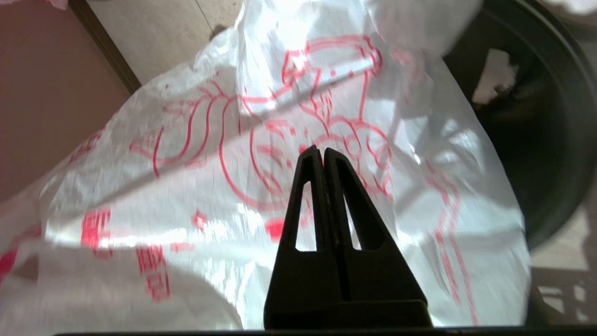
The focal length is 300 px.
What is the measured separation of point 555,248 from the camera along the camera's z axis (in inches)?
19.52

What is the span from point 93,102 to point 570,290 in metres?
1.03

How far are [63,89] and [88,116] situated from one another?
0.07 meters

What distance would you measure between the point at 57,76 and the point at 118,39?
16.0 centimetres

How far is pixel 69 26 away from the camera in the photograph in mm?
672

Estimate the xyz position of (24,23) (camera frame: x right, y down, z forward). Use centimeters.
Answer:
(-55.2, -29.4, 61.1)

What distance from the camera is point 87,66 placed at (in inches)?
27.10

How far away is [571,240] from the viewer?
476mm

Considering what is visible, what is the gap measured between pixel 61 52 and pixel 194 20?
322 millimetres

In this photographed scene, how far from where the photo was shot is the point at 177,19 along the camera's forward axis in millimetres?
600

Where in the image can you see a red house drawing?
(326, 94)

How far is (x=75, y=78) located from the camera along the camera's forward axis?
663mm

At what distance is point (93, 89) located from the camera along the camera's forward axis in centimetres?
68.9

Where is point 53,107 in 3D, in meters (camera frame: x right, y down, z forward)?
(-0.506, -0.127, 0.625)

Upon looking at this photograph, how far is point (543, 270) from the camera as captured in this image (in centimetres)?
52.9
